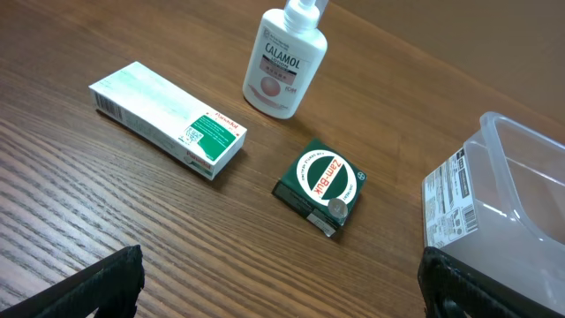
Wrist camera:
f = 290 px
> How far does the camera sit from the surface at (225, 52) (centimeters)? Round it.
35 centimeters
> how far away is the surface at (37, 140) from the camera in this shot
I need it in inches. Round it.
8 inches
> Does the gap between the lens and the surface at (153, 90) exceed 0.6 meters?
no
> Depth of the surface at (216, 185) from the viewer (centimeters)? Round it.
24 centimeters
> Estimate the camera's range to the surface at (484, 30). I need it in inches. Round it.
20 inches
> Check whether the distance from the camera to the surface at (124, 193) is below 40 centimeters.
yes
